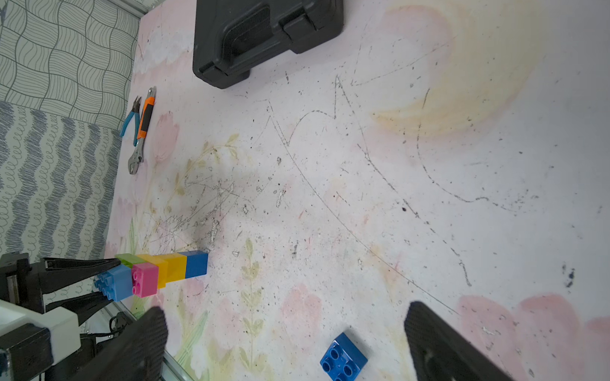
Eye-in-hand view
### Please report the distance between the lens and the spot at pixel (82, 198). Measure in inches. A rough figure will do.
25 in

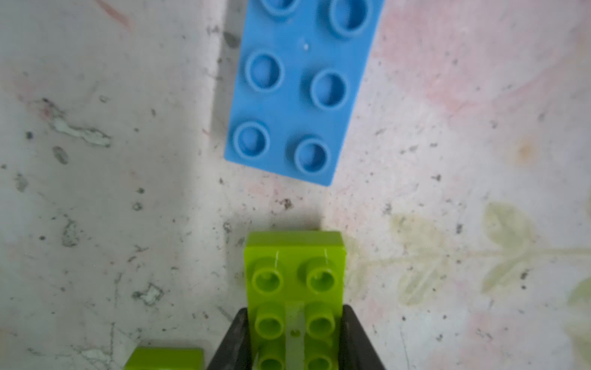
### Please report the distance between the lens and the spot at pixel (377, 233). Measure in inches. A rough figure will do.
4 in

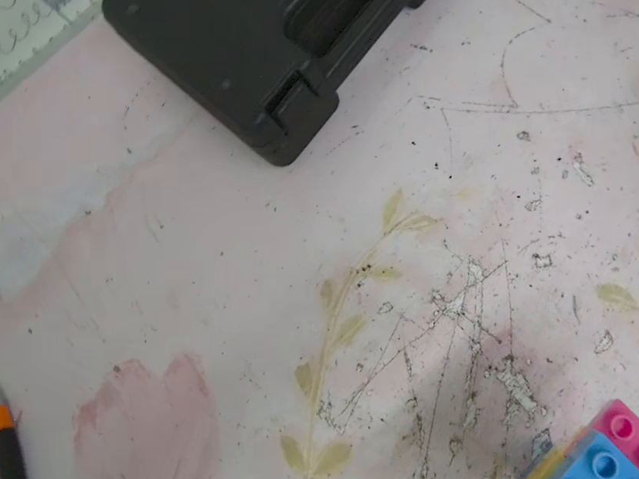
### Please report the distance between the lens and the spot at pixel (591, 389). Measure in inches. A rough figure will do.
12 in

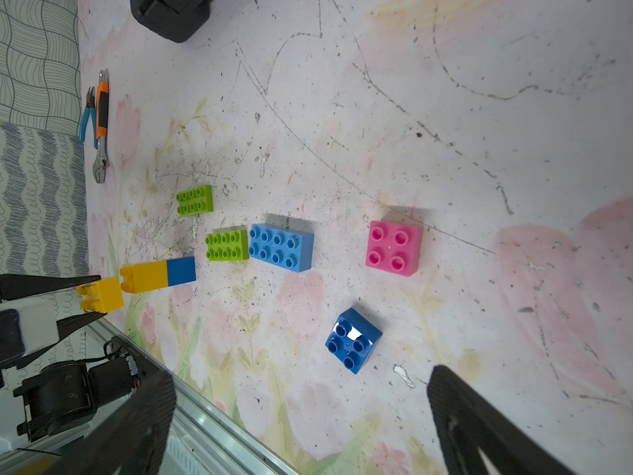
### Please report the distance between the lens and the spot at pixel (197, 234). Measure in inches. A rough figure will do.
14 in

